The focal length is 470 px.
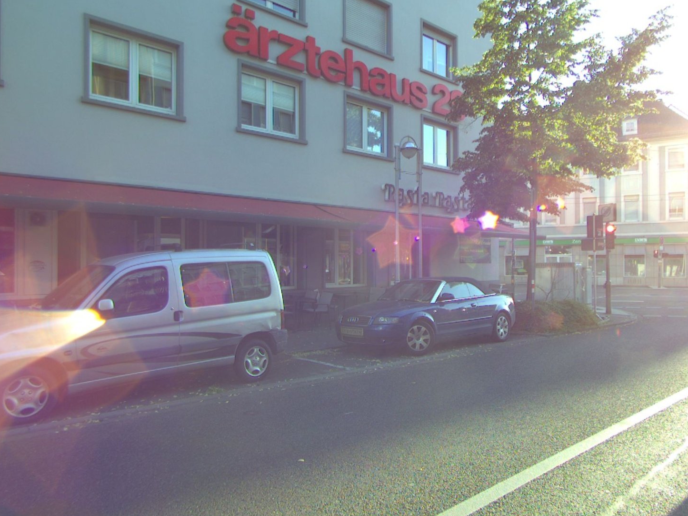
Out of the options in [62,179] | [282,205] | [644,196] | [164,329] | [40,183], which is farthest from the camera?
[644,196]

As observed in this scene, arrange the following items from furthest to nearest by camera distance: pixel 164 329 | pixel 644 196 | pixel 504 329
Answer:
1. pixel 644 196
2. pixel 504 329
3. pixel 164 329

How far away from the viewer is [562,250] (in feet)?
134

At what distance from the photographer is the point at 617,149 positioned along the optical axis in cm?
1137

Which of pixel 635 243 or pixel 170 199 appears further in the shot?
pixel 635 243

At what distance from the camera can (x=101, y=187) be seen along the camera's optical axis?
28.4ft

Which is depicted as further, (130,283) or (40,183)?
(40,183)

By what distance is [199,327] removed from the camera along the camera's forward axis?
19.0ft

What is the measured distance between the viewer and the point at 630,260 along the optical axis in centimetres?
3851

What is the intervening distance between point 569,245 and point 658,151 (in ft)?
30.7

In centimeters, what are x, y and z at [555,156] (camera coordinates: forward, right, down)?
(1143, 505, -233)

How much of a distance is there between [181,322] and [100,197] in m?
3.38

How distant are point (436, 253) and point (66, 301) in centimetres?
1278

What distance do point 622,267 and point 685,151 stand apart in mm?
9543

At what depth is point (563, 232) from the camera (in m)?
40.6

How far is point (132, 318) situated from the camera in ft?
17.1

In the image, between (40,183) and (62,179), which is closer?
(40,183)

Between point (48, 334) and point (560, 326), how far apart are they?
424 inches

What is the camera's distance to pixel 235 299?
6182 millimetres

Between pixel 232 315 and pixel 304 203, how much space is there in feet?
20.8

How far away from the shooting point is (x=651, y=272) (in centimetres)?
3786

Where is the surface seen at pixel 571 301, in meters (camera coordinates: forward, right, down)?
(12.51, 5.92, 1.10)

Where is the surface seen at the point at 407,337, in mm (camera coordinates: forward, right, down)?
(8377, 1123, 1353)
